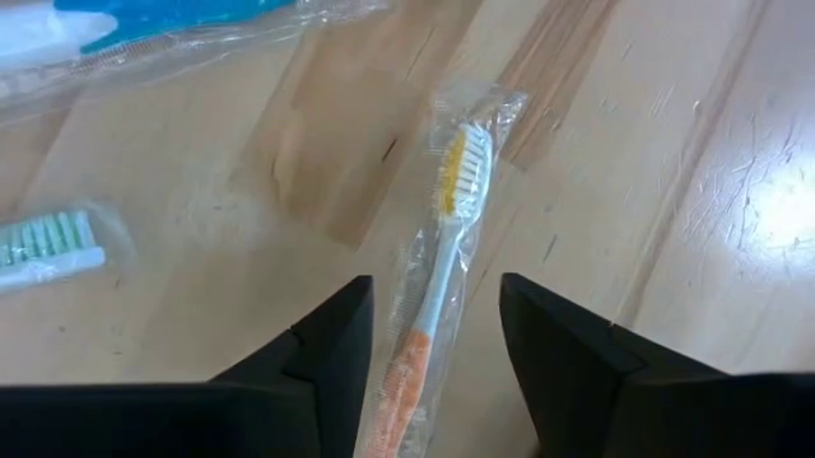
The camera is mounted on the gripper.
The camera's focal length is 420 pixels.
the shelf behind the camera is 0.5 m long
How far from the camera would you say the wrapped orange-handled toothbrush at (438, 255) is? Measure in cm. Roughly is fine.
12 centimetres.
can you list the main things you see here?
toothbrushes, clear plastic wrappers, wooden surface, black gripper fingers
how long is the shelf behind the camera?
0.5 m
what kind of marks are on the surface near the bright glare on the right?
thin scratches
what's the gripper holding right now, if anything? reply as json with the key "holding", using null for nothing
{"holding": null}
